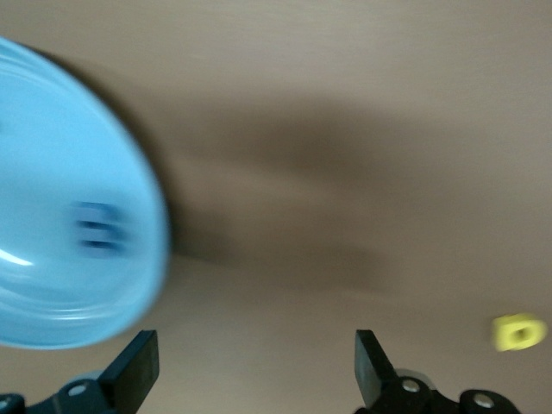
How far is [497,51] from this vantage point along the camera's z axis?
162mm

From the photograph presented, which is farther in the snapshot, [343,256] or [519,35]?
[343,256]

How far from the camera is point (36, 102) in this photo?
7.00 inches

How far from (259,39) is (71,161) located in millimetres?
127

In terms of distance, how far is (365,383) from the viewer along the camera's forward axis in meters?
0.130

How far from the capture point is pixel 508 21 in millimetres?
157

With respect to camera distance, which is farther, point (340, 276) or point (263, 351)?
point (263, 351)

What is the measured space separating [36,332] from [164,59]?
8.00 inches

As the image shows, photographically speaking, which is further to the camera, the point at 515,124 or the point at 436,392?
the point at 515,124

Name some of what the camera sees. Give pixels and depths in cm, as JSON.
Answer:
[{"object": "blue plate", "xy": [52, 129], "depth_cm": 18.4}]

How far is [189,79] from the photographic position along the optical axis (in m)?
0.176

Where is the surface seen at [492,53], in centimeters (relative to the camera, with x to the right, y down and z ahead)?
(10.5, -7.7, 16.3)

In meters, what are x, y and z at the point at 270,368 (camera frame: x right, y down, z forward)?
(-0.006, 0.122, 0.257)

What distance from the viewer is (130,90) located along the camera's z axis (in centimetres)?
18.0

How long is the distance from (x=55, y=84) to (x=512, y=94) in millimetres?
234

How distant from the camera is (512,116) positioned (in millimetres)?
174

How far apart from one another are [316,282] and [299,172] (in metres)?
0.077

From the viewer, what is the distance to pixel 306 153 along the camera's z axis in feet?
0.619
